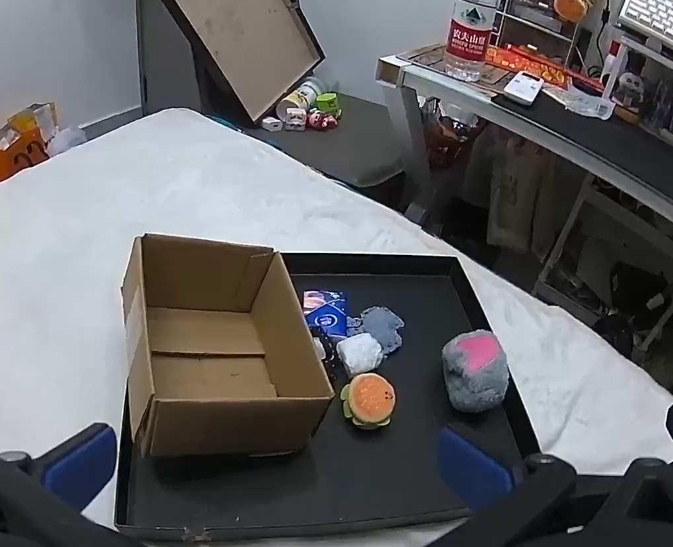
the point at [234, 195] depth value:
70.9 centimeters
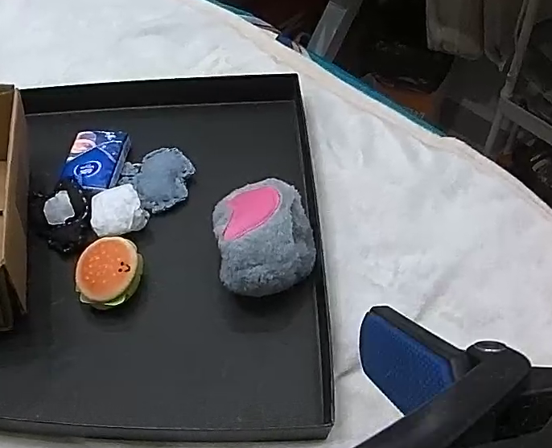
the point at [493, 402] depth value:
8.5 centimeters
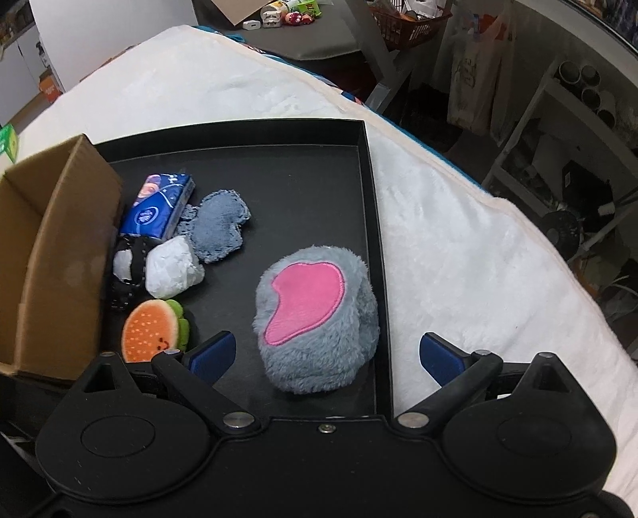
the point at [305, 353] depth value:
13.1 centimeters
